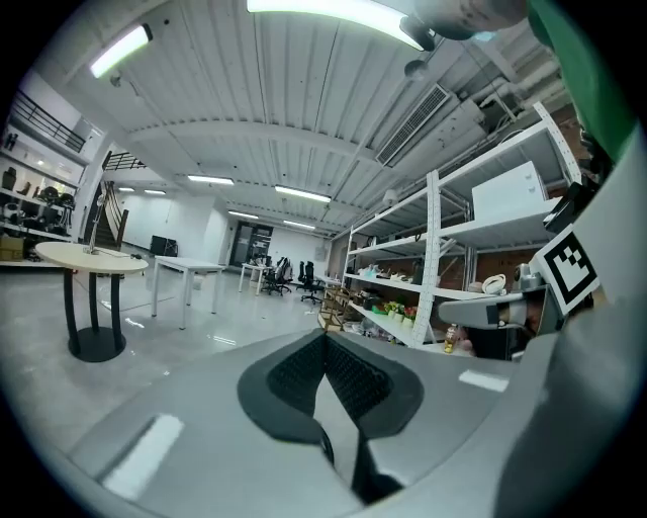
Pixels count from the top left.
The 3D distance between the spot at x=379, y=149 and the spot at x=321, y=125 comes to 0.91 m.
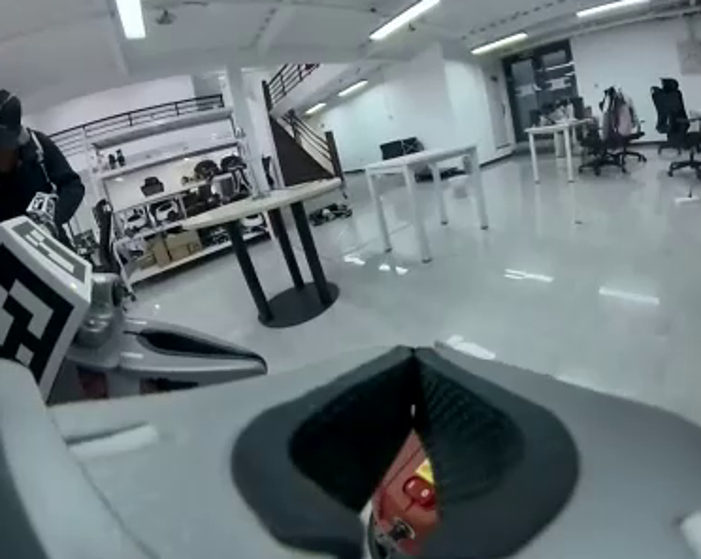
The 3D distance between the spot at x=423, y=98 and the spot at x=430, y=55 comes to 0.85 m.
